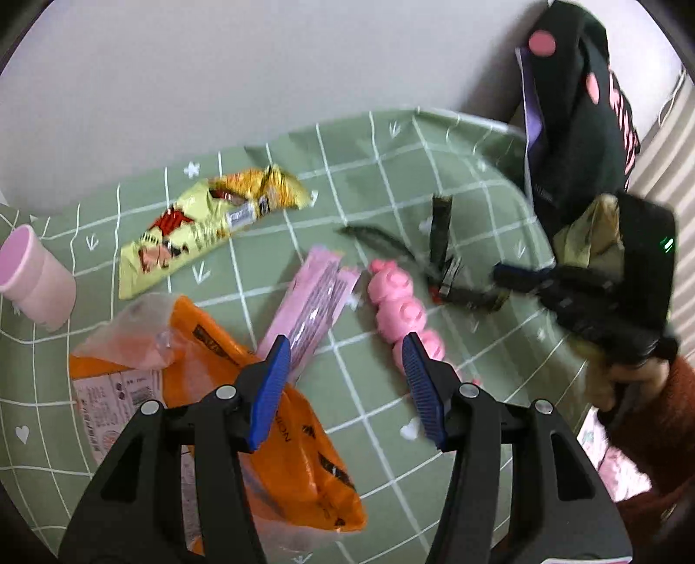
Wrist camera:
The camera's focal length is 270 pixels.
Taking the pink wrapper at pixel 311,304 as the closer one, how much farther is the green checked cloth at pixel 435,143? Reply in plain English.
The green checked cloth at pixel 435,143 is farther by 2.7 inches.
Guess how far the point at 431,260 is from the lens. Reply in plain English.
About 8.8 inches from the camera.
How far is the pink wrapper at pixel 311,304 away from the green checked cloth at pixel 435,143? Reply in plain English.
Just about 7.7 inches.
